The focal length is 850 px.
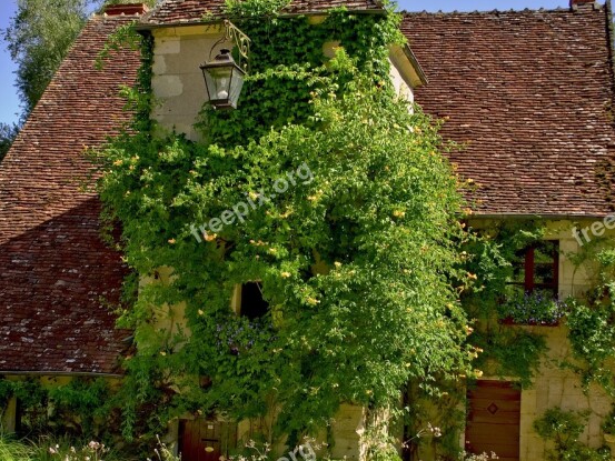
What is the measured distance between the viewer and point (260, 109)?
13573 millimetres

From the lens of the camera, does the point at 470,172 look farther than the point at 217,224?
Yes

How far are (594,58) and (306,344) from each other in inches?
373

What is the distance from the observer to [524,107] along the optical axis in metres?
16.8

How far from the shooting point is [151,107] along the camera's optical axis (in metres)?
14.4

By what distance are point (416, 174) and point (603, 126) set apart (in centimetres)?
521

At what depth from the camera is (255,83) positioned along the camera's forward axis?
13.7m

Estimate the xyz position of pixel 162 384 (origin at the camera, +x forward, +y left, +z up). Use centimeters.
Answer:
(1341, 229, -245)

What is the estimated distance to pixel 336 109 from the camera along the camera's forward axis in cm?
1293

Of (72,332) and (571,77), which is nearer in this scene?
(72,332)

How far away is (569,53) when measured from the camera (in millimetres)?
17795

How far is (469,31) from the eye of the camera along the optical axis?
1891 cm

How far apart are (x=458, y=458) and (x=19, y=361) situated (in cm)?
739

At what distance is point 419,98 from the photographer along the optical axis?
1744cm

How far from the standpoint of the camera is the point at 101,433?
1345cm

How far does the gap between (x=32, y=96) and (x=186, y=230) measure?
1331 cm

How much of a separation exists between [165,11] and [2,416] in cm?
731

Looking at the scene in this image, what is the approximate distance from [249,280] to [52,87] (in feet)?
28.9

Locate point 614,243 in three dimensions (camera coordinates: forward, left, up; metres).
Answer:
(14.68, -5.24, -0.23)

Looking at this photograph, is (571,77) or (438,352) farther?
(571,77)

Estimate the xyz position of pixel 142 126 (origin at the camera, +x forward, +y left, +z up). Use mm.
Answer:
(14222, 2762, 1754)
